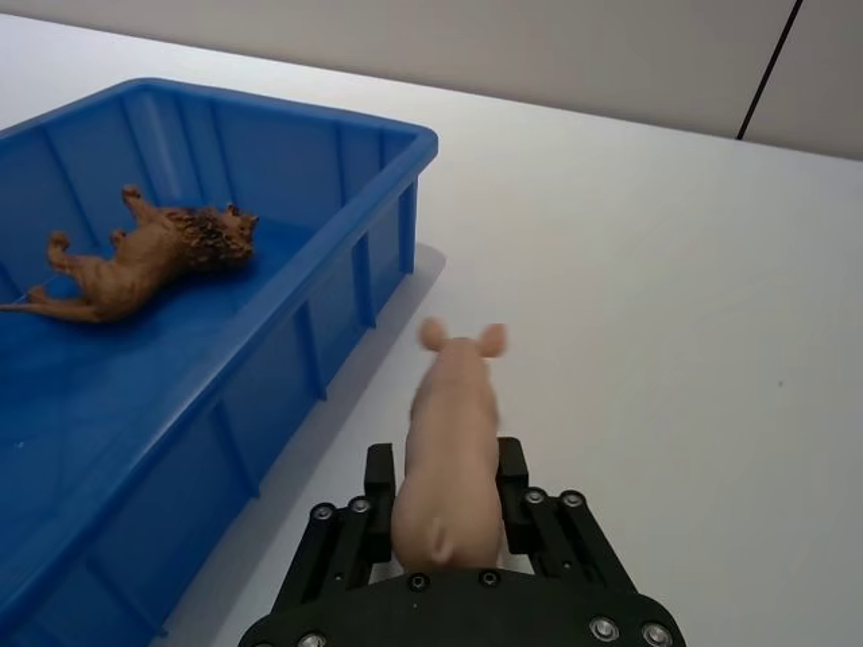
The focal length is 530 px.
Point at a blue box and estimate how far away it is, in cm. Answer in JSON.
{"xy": [344, 255], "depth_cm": 20.5}
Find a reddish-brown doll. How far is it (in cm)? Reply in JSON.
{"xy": [142, 258], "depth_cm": 25.2}
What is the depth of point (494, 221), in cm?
34.2
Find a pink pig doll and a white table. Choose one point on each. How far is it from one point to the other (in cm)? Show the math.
Pink pig doll: at (453, 445), depth ~ 15.4 cm
White table: at (647, 268), depth ~ 31.2 cm
Offset in the image plane ~ 13.9 cm
Depth offset = 31.2 - 15.4 = 15.8 cm
Distance = sqrt(offset in the image plane**2 + depth offset**2) = sqrt(13.9**2 + 15.8**2) = 21.0 cm
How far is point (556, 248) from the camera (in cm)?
32.3
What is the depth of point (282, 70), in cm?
51.9
